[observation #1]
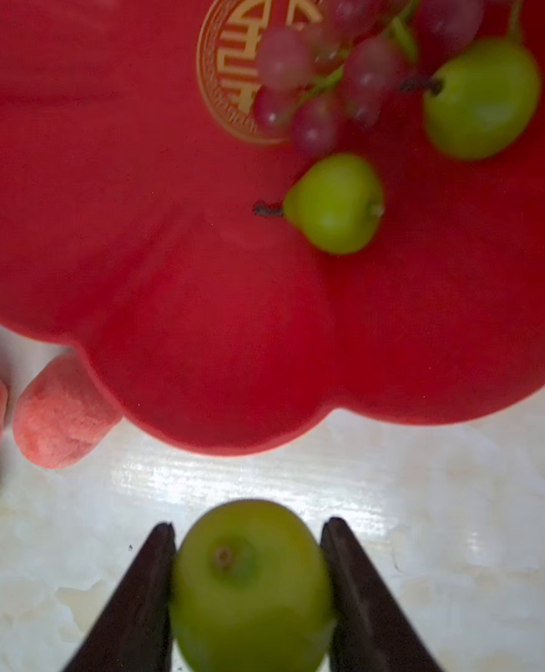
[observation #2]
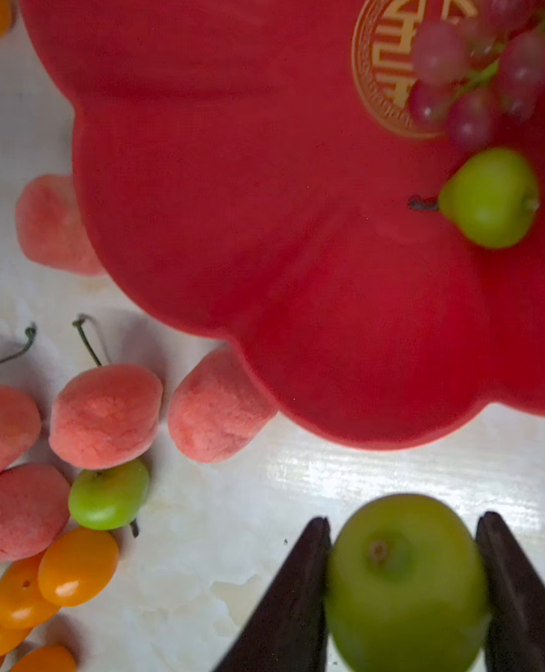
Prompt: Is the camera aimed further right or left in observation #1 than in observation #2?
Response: Right.

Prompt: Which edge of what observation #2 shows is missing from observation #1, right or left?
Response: Left.

